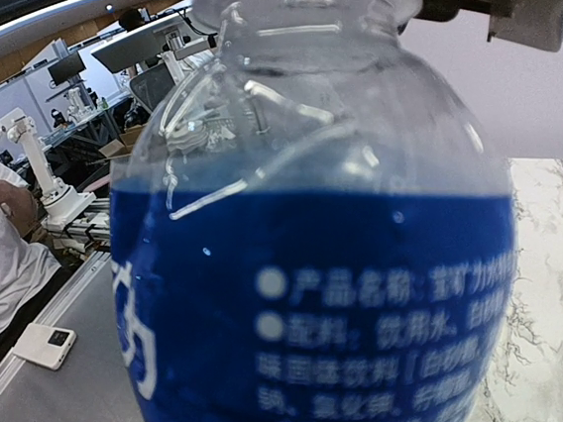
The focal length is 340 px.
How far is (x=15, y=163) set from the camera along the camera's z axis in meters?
2.33

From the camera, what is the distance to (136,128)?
8.885 feet

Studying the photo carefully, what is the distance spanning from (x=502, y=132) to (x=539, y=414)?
0.52 meters

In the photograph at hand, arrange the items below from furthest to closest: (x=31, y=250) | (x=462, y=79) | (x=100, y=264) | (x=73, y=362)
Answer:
(x=31, y=250), (x=100, y=264), (x=462, y=79), (x=73, y=362)

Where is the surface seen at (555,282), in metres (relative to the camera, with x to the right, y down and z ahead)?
(0.336, 0.086, 0.319)

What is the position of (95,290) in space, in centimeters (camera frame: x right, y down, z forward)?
(-35.3, 15.1, 57.3)

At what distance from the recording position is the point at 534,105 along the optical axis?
19.65 inches

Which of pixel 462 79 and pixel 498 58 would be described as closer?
pixel 498 58

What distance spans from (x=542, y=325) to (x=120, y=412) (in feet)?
1.68

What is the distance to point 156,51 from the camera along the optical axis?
865 mm

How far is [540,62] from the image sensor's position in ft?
1.48

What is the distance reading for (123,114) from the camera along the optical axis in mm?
3055

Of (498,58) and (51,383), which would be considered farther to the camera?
(498,58)

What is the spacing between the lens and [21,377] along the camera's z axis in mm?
427

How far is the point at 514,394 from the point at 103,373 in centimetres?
51.0

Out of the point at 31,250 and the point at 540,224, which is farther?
the point at 31,250

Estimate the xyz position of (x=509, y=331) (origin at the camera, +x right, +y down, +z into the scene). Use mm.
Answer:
(249, 129, 299)

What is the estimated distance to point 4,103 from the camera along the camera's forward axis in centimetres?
229.4

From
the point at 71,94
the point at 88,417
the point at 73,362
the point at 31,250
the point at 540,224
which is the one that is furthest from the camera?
the point at 71,94

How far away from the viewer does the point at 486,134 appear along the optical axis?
1.879 feet

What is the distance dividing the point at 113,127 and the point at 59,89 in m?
0.68

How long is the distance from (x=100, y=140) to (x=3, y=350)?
283.2 centimetres

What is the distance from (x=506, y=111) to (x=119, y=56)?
95.0 cm
